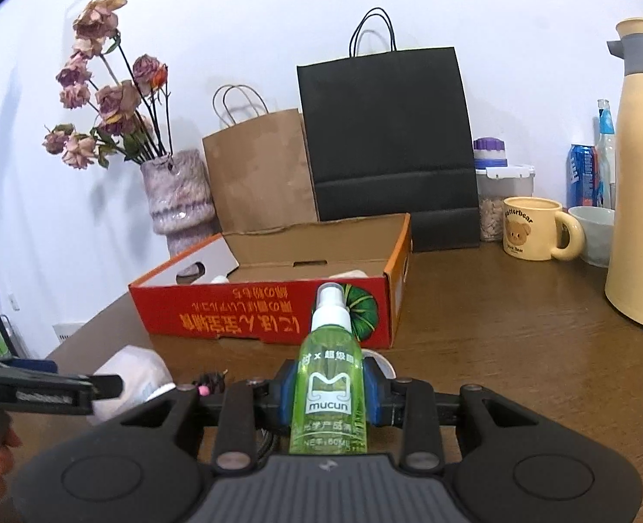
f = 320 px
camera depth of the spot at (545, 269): 355 mm
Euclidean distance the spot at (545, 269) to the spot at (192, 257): 520 mm
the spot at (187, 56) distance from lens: 558 mm
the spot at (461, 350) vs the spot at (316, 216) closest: the spot at (461, 350)
